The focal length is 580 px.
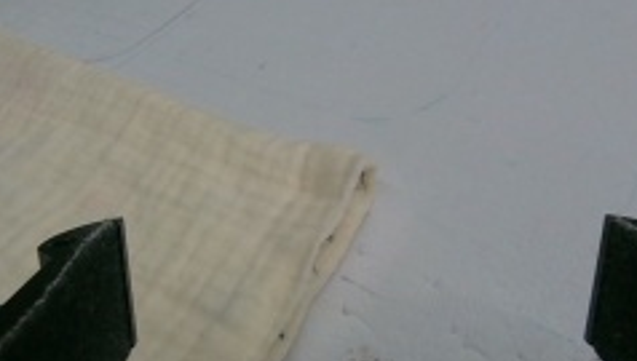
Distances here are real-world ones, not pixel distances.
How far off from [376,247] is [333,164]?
3.9 cm

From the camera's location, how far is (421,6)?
272mm

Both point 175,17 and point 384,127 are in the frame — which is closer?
point 384,127

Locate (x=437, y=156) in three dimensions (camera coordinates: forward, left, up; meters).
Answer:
(0.205, -0.041, 0.008)

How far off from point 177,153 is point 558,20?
172 mm

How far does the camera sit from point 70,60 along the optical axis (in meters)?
0.26

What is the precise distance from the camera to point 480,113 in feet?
0.72

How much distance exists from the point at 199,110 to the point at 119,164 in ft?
0.12

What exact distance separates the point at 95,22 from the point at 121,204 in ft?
0.41

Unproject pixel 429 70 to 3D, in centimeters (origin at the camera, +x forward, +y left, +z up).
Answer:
(23.8, -4.4, 4.3)

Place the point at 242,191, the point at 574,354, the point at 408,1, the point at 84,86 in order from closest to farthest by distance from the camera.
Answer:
the point at 574,354, the point at 242,191, the point at 84,86, the point at 408,1

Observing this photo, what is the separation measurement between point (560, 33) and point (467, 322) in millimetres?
149

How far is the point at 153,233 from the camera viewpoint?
0.612ft

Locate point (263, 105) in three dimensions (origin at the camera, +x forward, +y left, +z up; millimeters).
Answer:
(229, 21, 29)

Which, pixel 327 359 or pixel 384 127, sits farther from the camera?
pixel 384 127

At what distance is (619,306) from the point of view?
9.1 centimetres

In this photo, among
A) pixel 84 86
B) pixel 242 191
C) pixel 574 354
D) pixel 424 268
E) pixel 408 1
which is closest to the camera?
pixel 574 354

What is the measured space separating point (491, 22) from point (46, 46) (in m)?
0.20

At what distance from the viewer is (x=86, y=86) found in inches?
9.56

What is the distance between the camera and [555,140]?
0.681 feet

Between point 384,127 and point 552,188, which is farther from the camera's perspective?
point 384,127

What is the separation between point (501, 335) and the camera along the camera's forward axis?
0.513 ft

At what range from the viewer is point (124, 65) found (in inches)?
9.95
